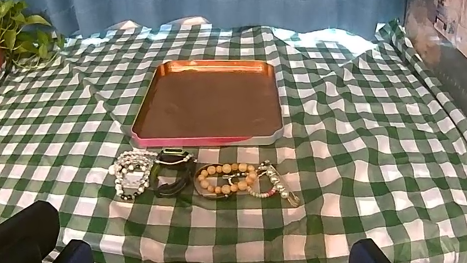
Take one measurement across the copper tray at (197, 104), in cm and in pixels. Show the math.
True size ≈ 25.8 cm
Edge pixels: (141, 105), (279, 101)
Size in the image = √((279 - 141)² + (105 - 101)²) = 138 px
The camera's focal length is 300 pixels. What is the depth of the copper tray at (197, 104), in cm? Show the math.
Depth = focal length · true size / size in the image = 300 · 25.8 / 138 = 56.1 cm
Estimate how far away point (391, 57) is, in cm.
67.8
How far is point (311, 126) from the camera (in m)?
0.499
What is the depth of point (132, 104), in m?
0.565
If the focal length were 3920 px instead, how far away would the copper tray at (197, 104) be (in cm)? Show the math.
Depth = focal length · true size / size in the image = 3920 · 25.8 / 138 = 732.9 cm
